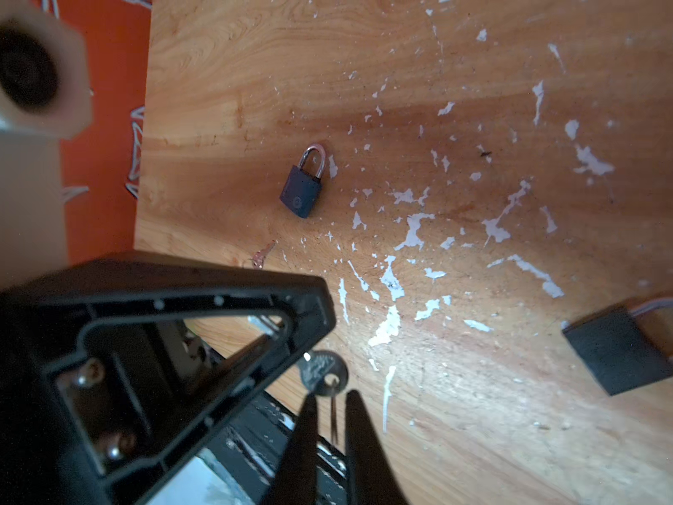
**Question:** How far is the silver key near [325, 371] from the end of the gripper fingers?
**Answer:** 0.013 m

